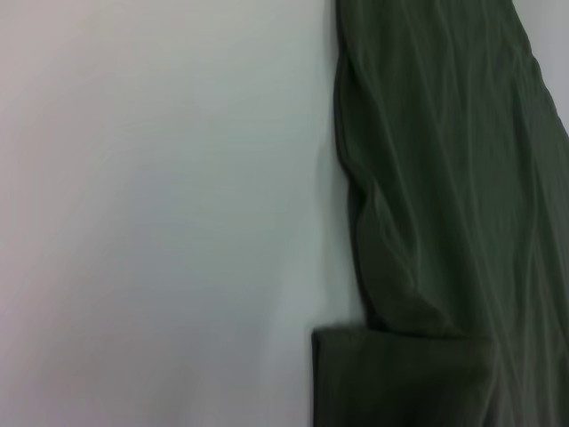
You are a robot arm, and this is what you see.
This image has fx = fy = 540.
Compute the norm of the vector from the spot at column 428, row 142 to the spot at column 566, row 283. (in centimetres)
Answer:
30.3cm
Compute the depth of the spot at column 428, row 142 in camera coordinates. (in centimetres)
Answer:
26.7cm
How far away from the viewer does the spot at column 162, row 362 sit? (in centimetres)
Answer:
13.9cm
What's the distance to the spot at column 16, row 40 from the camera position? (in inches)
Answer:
4.8in
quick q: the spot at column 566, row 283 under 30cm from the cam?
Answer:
no
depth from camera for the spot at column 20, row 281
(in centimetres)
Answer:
11.4cm
